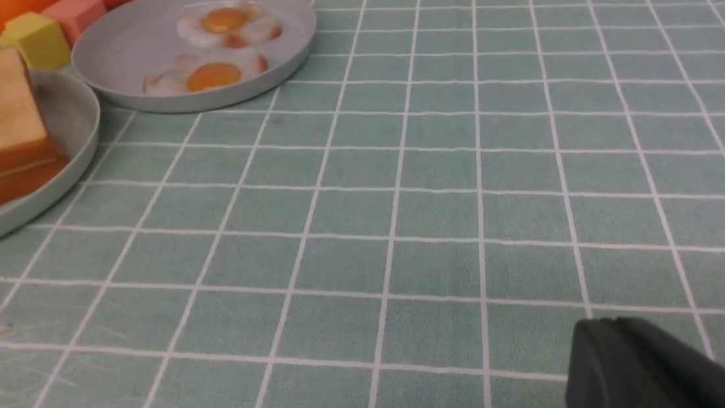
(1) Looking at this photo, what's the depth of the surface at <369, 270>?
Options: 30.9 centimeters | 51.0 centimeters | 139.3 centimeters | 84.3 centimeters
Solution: 30.9 centimeters
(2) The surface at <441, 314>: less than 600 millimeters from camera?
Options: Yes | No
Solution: Yes
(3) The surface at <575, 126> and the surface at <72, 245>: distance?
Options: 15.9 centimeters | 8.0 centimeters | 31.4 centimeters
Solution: 31.4 centimeters
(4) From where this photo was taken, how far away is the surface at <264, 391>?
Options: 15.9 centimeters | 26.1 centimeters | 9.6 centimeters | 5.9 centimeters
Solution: 26.1 centimeters
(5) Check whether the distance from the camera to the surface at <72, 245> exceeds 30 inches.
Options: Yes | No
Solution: No
